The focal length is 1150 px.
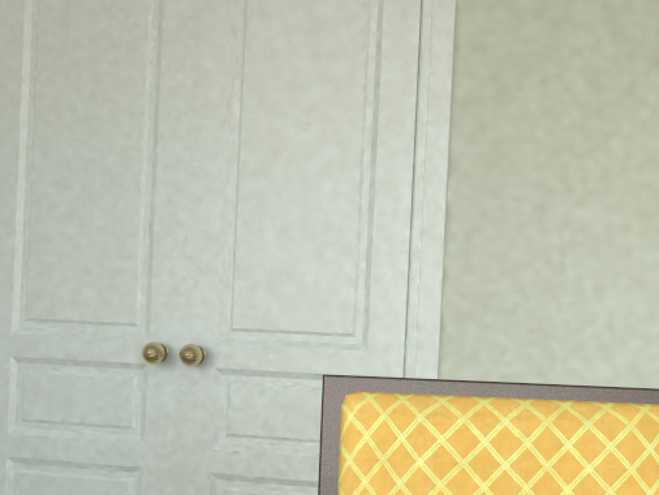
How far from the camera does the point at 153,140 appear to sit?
367 centimetres

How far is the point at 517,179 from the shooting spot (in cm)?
334

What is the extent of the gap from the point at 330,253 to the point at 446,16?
2.51 feet

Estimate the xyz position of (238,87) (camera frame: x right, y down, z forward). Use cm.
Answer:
(-28, -49, 361)

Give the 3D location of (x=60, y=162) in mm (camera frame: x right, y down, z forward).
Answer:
(-859, -270, 3741)

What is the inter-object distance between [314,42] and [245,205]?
53 cm

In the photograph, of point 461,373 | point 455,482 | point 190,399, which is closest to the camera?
point 455,482

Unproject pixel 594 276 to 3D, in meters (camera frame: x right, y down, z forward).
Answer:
(0.75, 0.08, 3.26)

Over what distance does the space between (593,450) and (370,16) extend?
6.47 feet

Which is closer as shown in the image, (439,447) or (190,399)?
(439,447)

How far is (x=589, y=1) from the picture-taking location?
3330mm

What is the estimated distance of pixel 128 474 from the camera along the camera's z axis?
11.8ft

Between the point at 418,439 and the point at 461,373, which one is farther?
the point at 461,373

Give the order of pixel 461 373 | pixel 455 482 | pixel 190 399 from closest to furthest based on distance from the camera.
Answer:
pixel 455 482, pixel 461 373, pixel 190 399

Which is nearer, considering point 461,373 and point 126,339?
point 461,373

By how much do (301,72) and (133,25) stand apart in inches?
22.7

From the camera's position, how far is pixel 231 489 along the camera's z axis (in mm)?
3509

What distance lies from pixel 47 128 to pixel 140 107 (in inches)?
12.8

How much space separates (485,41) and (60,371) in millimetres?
1671

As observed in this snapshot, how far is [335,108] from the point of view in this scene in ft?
11.5

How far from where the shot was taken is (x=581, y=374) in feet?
10.7

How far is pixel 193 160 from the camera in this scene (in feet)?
11.9

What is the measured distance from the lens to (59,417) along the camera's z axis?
145 inches
